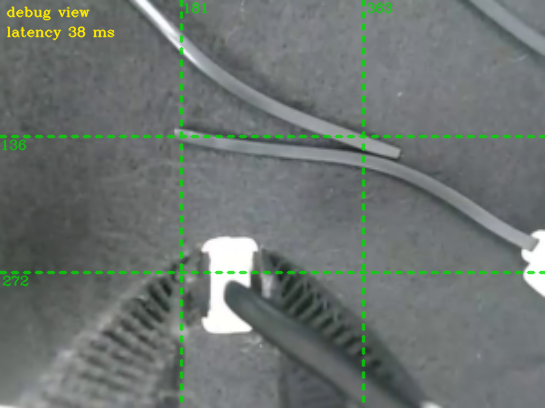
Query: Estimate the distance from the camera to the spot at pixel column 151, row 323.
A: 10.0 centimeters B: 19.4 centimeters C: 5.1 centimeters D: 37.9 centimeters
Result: A
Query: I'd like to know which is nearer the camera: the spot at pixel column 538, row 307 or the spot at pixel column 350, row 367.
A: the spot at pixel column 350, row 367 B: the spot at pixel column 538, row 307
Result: A
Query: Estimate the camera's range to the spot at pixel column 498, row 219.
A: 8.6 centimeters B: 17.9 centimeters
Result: B
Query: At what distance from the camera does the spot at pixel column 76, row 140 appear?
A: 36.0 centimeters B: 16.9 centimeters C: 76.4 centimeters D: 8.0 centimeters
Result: B
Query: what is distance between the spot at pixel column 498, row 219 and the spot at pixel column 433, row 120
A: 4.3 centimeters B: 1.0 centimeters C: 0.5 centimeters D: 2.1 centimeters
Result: A
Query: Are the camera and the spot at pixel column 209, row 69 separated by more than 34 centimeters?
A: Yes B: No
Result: B
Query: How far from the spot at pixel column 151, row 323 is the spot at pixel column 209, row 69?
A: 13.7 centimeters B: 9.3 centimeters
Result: B
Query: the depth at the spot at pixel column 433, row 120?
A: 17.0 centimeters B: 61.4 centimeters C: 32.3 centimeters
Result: A
